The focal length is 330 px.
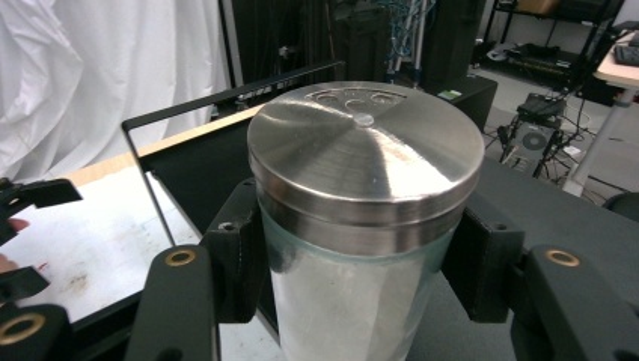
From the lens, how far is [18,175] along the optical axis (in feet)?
4.39

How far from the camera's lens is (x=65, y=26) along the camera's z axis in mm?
1288

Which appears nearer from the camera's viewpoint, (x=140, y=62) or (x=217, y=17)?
(x=140, y=62)

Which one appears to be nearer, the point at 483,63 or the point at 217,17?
the point at 217,17

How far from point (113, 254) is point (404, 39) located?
211.2 cm

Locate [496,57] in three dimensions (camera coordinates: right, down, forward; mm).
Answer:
(1453, -1004, 2652)

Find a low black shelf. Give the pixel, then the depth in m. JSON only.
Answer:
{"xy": [529, 203], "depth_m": 0.209}

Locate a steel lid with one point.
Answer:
[365, 151]

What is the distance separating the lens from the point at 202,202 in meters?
0.21

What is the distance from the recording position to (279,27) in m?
1.84

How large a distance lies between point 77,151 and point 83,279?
4.779ft

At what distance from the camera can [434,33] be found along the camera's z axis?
2.12 metres

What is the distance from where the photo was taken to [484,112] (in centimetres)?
163.0

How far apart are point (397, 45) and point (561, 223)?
2.11 meters

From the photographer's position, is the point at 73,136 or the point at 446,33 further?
the point at 446,33

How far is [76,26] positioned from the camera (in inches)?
51.62

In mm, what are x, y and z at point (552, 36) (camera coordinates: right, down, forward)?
(1833, -1129, 2542)

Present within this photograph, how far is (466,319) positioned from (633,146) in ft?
7.83

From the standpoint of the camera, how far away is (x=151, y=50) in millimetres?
1496
